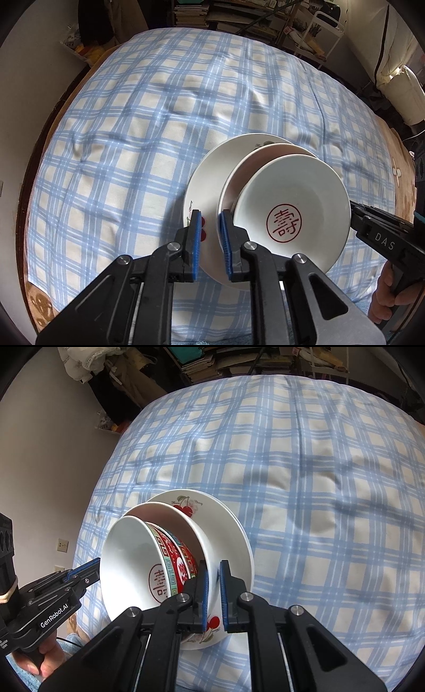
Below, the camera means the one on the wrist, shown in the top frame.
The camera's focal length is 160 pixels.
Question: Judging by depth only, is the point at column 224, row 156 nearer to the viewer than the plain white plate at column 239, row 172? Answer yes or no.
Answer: no

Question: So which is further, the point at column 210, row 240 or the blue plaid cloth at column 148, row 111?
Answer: blue plaid cloth at column 148, row 111

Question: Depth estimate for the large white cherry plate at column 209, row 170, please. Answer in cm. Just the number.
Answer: 17.5

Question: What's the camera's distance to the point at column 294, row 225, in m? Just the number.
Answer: 0.148

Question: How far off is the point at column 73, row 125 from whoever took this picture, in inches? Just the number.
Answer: 8.5

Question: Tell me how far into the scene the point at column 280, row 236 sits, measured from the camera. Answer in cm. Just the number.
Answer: 14.8

